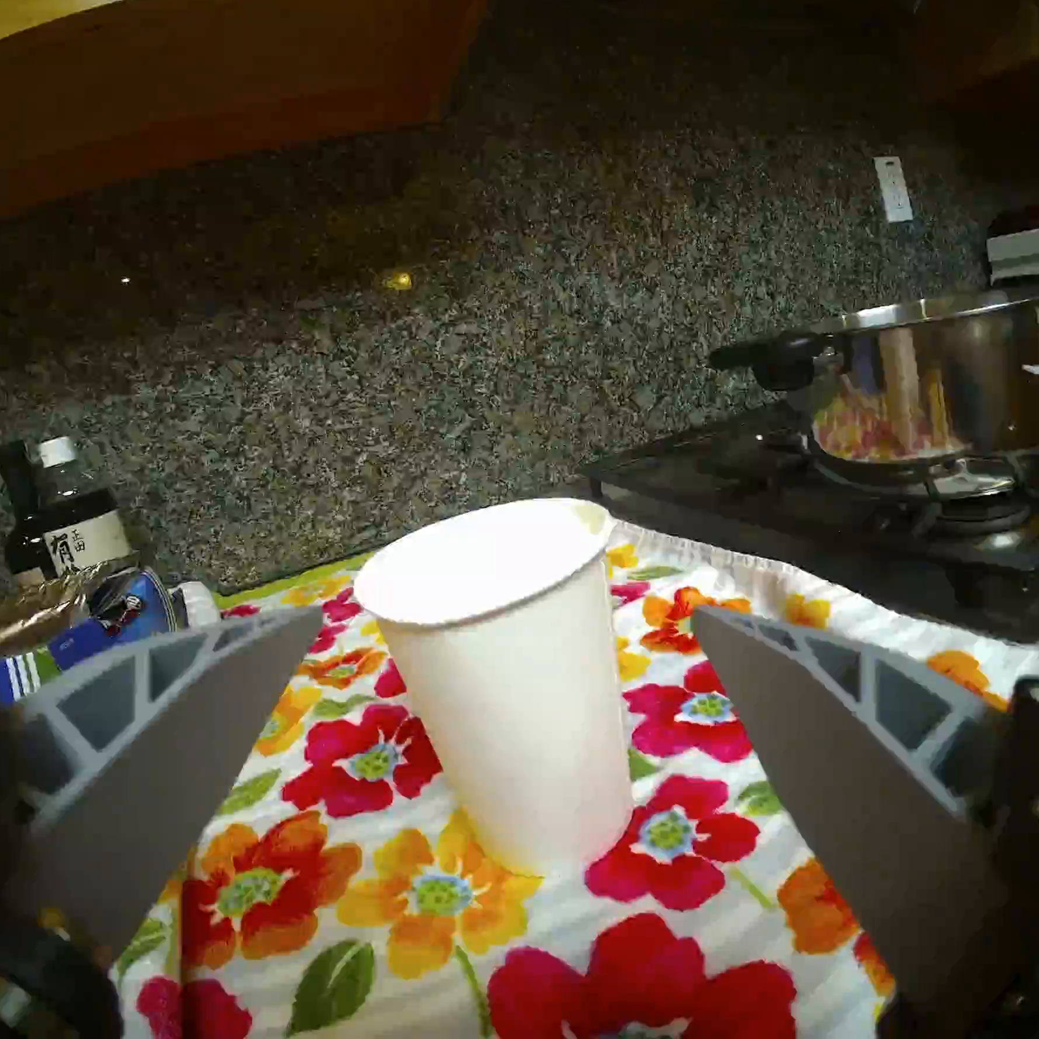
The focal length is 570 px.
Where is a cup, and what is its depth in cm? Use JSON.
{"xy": [510, 688], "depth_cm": 14.9}
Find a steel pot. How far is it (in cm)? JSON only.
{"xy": [949, 381], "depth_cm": 27.7}
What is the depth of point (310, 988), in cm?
14.3
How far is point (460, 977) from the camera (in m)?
0.141
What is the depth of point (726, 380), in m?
0.783
